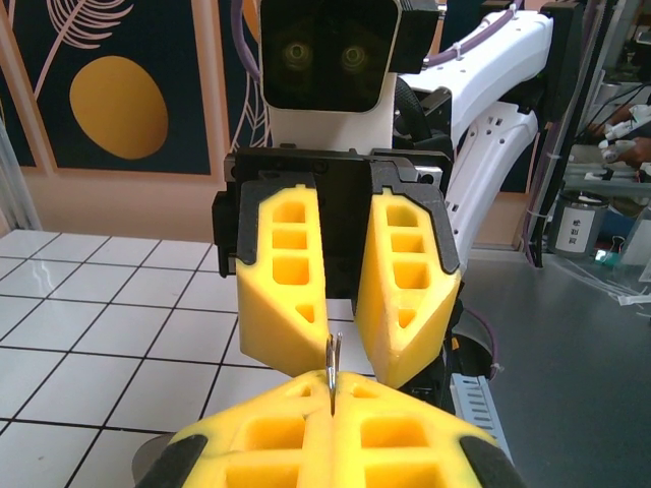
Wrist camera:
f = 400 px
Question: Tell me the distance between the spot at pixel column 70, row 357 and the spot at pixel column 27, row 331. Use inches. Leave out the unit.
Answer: 3.6

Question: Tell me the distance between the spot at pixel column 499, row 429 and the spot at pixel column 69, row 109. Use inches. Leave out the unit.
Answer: 33.4

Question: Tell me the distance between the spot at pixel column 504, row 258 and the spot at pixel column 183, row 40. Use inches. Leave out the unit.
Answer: 26.7

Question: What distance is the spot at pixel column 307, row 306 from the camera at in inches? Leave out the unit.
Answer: 4.3

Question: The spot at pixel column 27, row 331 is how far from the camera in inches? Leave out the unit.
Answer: 21.4

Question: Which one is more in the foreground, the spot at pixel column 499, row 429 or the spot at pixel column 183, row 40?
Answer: spot at pixel column 499, row 429

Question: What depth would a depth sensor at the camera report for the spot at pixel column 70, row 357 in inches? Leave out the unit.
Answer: 20.0

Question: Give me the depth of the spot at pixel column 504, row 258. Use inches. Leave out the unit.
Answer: 29.3

